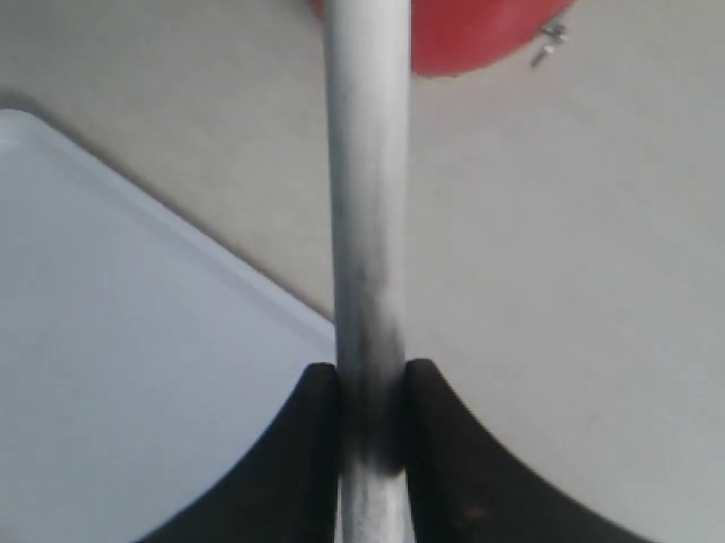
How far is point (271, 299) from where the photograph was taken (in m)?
0.286

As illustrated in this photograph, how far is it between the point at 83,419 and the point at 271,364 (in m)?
0.103

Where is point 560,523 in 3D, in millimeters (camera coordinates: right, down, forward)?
(22, 31, 63)

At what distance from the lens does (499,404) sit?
27.9 cm

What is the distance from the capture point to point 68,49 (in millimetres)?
307

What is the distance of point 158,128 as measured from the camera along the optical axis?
30.0cm

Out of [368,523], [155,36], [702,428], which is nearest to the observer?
[368,523]

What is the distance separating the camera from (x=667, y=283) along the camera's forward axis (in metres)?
0.274

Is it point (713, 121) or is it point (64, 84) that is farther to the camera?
point (64, 84)

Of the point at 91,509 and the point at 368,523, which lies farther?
the point at 91,509

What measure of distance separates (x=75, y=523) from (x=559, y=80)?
0.336 meters

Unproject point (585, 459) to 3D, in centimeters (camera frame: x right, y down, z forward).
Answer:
(10.9, 10.2, 27.4)

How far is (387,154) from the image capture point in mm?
92

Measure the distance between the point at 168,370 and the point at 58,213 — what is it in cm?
10.3

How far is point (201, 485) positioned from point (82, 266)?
13.1cm

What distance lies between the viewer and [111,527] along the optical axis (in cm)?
29.1

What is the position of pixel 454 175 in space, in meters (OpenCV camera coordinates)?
(0.048, -0.038, 0.285)

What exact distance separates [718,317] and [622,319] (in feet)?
0.146

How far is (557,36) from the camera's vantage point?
28.3cm

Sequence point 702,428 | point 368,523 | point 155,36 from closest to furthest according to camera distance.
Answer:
point 368,523, point 702,428, point 155,36

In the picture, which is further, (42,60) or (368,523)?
(42,60)

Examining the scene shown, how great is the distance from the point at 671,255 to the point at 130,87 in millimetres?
290

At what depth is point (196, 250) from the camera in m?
0.294
